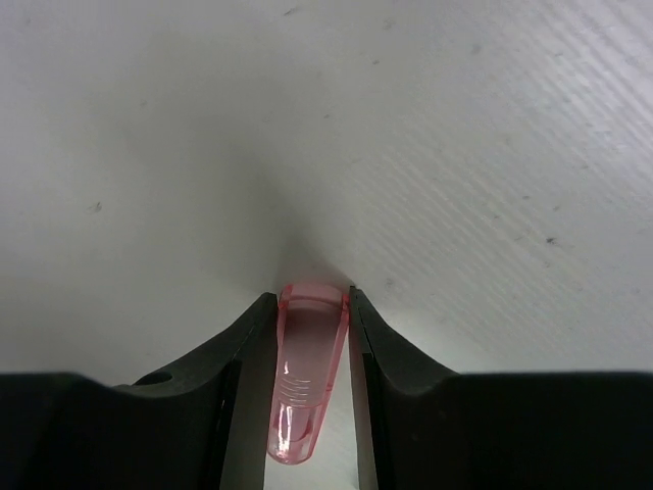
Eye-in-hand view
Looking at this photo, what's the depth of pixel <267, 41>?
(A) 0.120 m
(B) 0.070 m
(A)
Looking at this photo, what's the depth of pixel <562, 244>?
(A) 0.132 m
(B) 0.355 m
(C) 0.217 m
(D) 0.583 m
(A)
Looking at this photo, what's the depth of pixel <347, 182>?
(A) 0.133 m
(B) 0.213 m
(A)
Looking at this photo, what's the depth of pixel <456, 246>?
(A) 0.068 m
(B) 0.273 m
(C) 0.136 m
(C)
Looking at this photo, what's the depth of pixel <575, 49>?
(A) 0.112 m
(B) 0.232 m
(A)
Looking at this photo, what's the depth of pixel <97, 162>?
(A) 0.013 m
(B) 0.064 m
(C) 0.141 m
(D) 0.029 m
(C)
